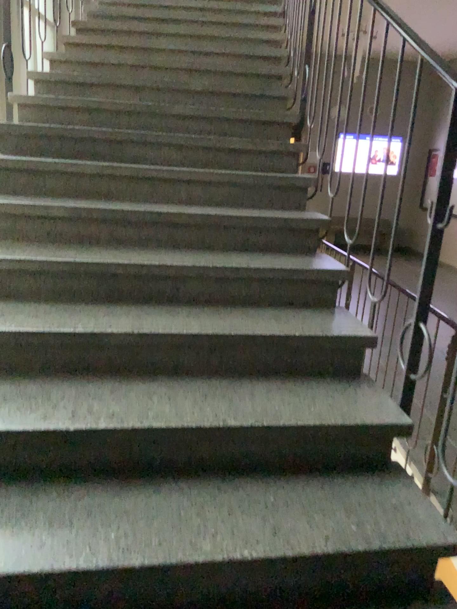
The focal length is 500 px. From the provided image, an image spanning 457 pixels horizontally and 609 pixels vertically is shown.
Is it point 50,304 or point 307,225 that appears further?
point 307,225

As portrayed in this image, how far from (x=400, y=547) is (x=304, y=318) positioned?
82 centimetres

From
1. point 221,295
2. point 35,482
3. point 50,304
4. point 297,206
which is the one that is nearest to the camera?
point 35,482

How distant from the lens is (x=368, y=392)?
1.68 m

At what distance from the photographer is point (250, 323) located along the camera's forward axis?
1739 millimetres

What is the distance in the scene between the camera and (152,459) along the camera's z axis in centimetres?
140

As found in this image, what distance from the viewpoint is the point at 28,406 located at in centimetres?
139

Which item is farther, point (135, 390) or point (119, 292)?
point (119, 292)

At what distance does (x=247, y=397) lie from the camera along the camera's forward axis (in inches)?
61.1

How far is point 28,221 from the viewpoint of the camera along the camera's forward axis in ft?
6.82

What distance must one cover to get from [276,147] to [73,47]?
195 cm

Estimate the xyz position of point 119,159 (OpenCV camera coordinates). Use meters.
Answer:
(-0.53, -0.68, 2.46)

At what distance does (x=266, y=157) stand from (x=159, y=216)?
2.78ft

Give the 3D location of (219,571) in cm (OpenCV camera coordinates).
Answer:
(-2, 63, 116)

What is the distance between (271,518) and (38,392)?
0.76m

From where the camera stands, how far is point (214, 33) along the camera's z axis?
3.81 m

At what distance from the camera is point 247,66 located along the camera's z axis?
345cm

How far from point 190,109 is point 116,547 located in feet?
8.25

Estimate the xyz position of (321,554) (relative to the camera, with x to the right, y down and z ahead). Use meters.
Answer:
(0.22, 0.60, 1.18)

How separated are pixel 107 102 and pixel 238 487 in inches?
96.9

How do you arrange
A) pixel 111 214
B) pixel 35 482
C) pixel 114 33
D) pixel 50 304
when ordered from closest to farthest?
pixel 35 482
pixel 50 304
pixel 111 214
pixel 114 33

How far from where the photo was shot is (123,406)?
1.43 metres

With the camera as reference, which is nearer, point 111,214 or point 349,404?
point 349,404
